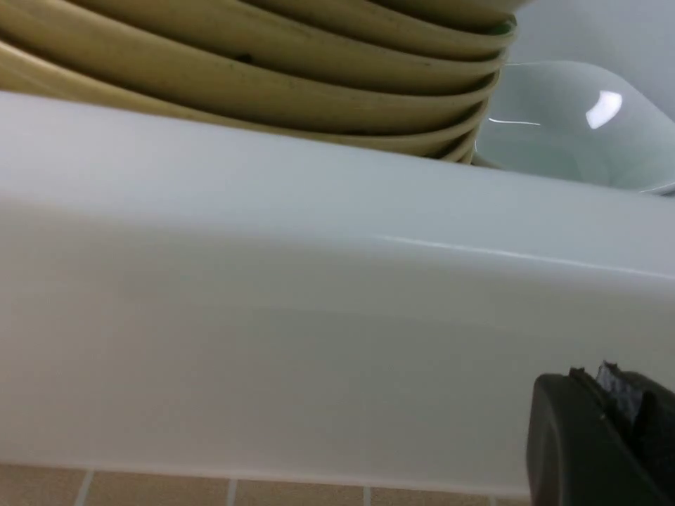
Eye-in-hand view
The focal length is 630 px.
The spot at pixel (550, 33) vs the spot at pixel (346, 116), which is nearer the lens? the spot at pixel (346, 116)
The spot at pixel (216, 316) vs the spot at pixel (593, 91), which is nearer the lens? the spot at pixel (216, 316)
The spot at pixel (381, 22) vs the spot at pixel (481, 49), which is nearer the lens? the spot at pixel (381, 22)
